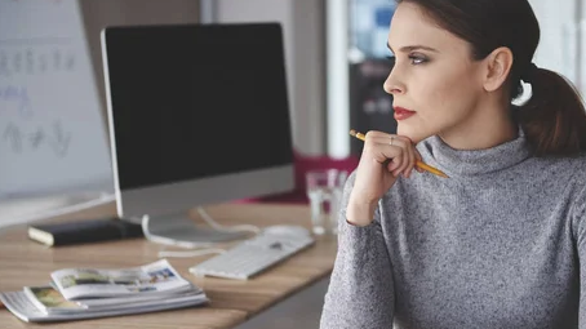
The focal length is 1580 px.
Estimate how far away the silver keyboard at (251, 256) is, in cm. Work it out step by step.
Edges: (204, 276), (301, 227)
Real size ≈ 20.1 cm
Apparent size = √((301 − 204)² + (276 − 227)²) = 109 px
Depth = focal length × real size / apparent size = 1580 × 20.1 / 109 = 291.4 cm
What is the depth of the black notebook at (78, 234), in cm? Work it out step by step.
Edges: (28, 237), (141, 226)
Real size ≈ 23.1 cm
Apparent size = √((141 − 28)² + (237 − 226)²) = 114 px
Depth = focal length × real size / apparent size = 1580 × 23.1 / 114 = 320.2 cm
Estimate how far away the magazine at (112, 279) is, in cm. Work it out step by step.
Edges: (55, 287), (180, 275)
Real size ≈ 20.2 cm
Apparent size = √((180 − 55)² + (287 − 275)²) = 126 px
Depth = focal length × real size / apparent size = 1580 × 20.2 / 126 = 253.3 cm
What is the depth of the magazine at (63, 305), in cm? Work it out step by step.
Edges: (28, 300), (207, 300)
Real size ≈ 27.8 cm
Apparent size = 207 − 28 = 179 px
Depth = focal length × real size / apparent size = 1580 × 27.8 / 179 = 245.4 cm
